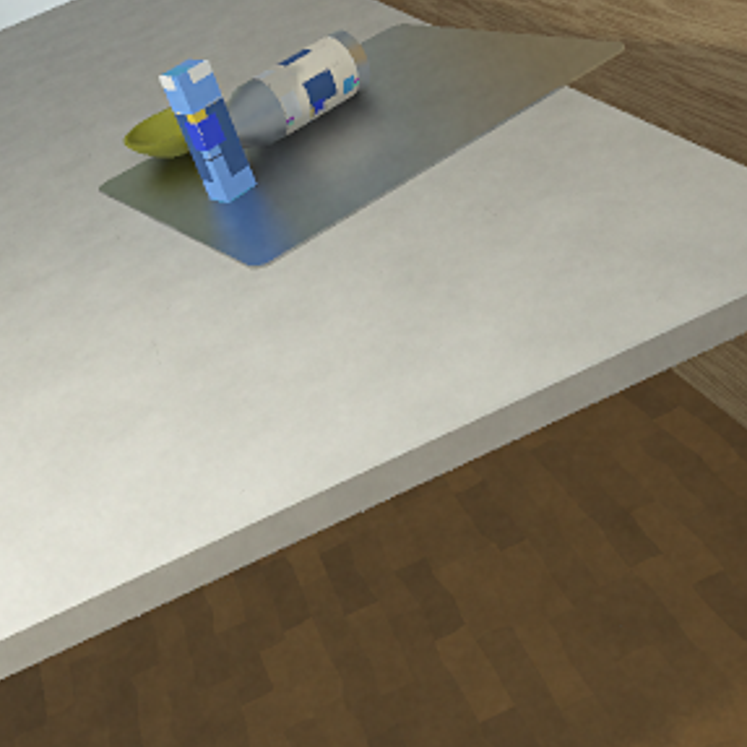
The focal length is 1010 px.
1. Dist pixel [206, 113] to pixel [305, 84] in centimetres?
13.5
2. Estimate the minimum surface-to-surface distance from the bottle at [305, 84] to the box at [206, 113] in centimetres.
2.6
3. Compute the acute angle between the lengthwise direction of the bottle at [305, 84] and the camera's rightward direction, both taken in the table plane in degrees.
40
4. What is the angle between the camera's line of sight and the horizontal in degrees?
33
